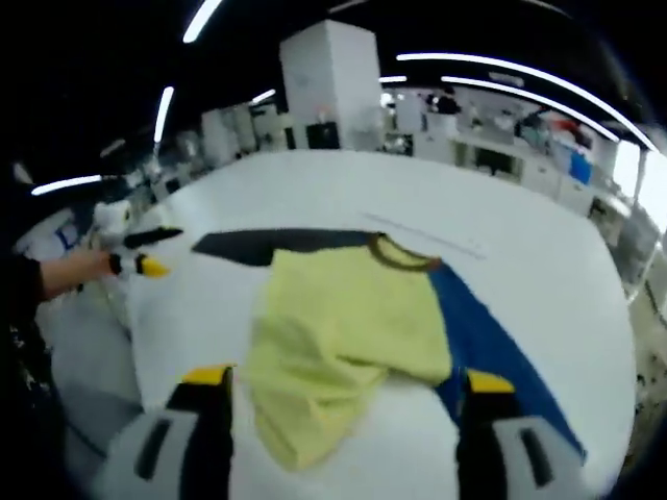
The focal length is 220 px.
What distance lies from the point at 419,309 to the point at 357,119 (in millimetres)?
2964

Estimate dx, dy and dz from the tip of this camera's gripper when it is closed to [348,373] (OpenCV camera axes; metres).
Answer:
(-0.005, 0.044, 0.069)

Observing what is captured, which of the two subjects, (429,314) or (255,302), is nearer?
(429,314)

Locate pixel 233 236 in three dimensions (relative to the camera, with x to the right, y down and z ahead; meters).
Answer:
(-0.266, -0.084, 0.489)

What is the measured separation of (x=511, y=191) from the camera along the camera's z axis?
0.575 metres

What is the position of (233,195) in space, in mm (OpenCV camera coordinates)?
(-433, -305, 766)

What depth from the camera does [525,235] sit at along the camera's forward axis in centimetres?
37.3

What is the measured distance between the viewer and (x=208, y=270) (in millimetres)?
398

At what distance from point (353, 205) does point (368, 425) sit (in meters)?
0.479

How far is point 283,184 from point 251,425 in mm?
762

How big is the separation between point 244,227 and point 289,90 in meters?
3.132

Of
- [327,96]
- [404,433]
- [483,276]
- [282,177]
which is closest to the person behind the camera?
[404,433]

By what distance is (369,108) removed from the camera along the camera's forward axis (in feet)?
6.739

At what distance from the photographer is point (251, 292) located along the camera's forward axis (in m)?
0.336

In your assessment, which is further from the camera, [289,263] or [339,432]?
[289,263]

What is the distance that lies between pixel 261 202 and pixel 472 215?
0.612m

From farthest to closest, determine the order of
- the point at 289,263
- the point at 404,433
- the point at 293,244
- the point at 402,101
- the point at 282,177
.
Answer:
the point at 402,101 > the point at 282,177 > the point at 293,244 > the point at 289,263 > the point at 404,433

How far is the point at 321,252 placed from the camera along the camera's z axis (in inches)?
15.34

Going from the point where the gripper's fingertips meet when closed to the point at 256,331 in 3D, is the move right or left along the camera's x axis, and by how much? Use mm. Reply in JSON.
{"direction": "left", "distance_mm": 123}

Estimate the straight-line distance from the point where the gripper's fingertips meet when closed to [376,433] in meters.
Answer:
0.110

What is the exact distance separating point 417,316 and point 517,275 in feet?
0.713

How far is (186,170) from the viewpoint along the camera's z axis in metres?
3.934

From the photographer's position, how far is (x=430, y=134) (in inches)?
70.68

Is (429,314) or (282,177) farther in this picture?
(282,177)

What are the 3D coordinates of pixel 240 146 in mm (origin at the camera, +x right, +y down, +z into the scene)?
(-2724, -3353, 4718)

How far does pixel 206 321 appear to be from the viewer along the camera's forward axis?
0.964ft

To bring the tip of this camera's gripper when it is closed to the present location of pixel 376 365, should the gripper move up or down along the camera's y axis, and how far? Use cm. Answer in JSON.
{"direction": "down", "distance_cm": 4.3}
